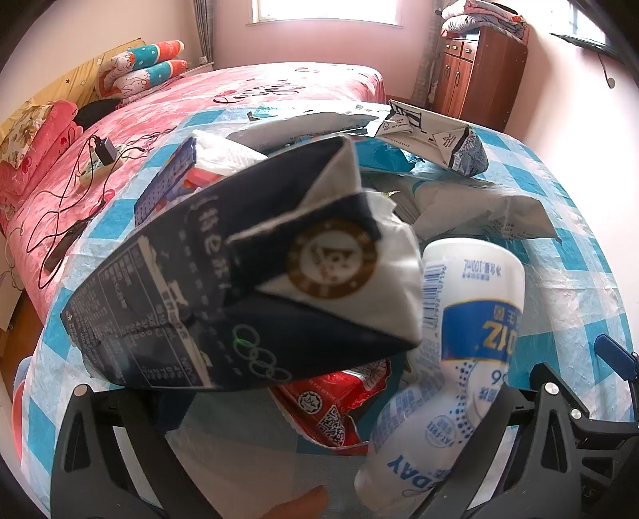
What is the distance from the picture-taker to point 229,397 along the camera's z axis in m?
0.10

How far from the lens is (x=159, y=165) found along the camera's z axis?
226 millimetres

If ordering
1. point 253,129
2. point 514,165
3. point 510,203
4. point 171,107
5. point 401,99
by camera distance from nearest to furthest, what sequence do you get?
point 510,203 → point 253,129 → point 514,165 → point 171,107 → point 401,99

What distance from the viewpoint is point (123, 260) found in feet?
0.16

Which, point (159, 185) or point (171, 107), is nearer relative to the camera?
point (159, 185)

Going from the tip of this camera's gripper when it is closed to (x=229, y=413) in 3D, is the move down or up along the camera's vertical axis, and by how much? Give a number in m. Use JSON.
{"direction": "down", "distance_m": 0.035}

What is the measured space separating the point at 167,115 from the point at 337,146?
92.7 cm

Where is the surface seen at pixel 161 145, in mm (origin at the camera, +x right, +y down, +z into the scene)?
(-213, -159, 261)

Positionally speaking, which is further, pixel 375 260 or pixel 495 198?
pixel 495 198

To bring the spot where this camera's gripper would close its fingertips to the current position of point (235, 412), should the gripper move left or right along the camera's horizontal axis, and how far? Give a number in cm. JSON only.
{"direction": "left", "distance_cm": 3.7}

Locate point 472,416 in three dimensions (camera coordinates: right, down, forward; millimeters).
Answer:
(40, 40, 44)

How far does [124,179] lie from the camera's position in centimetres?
40.6

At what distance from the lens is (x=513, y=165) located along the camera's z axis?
23.3 centimetres

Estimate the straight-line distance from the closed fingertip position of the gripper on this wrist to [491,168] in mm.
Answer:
269

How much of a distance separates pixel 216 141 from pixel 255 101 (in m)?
0.64

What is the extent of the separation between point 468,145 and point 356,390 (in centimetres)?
13.9

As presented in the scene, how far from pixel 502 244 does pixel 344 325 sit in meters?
0.18

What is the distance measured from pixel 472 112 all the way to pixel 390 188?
143.0 centimetres

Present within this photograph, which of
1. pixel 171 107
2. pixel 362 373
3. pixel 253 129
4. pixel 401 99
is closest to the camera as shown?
pixel 362 373

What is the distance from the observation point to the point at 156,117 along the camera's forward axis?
0.64 metres

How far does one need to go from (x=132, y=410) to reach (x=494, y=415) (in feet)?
0.34

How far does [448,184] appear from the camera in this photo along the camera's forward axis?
13.0 cm

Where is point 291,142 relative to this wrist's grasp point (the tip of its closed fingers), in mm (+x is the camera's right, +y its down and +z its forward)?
(-17, -121, 33)

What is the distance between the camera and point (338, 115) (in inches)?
6.14

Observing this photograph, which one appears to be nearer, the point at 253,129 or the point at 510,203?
the point at 510,203

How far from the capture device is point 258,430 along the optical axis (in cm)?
8.8

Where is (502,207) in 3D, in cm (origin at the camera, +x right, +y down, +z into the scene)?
(11.5, -3.3, 11.7)
